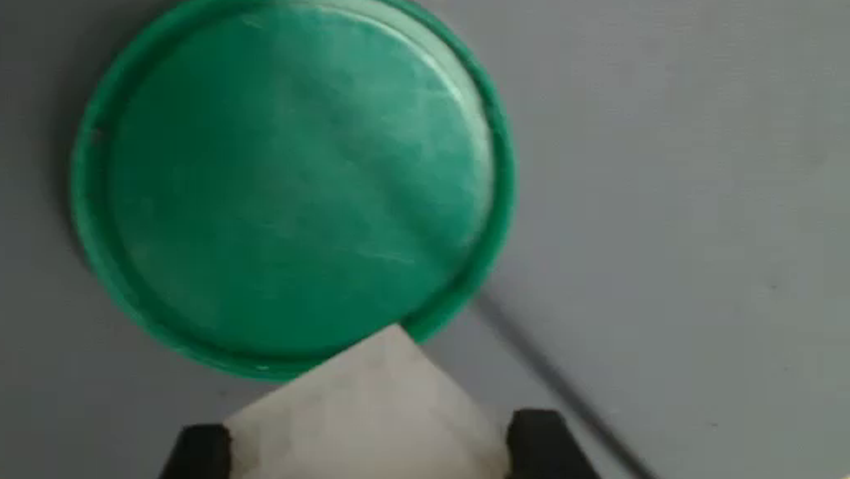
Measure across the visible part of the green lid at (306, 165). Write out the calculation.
Physical size ≈ 8.6 cm
Endpoints: (80, 234), (499, 107)
Apparent size = √((499 - 80)² + (234 - 107)²) = 438 px
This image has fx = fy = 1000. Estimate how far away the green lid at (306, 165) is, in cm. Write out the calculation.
Distance from the camera = focal length × physical size / apparent size = 1000 × 8.6 / 438 = 19.6 cm
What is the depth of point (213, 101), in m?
0.192
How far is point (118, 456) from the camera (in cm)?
23.1
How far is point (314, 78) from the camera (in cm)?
19.1
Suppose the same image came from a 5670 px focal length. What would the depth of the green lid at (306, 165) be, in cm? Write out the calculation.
Distance from the camera = focal length × physical size / apparent size = 5670 × 8.6 / 438 = 111.3 cm
